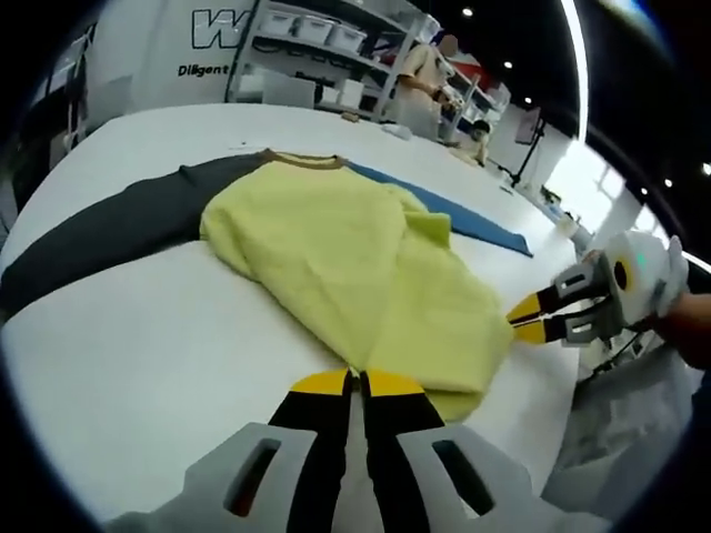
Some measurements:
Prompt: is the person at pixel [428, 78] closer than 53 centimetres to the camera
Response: no

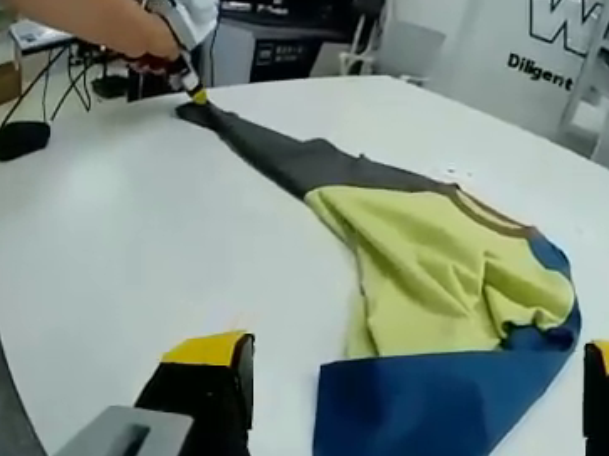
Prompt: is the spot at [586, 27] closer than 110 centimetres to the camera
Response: no

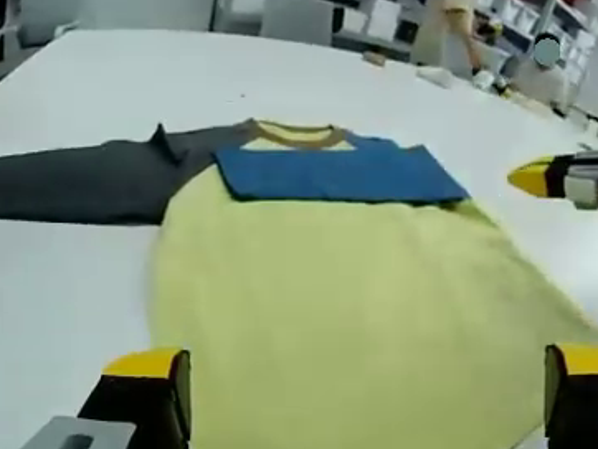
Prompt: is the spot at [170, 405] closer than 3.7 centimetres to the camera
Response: no

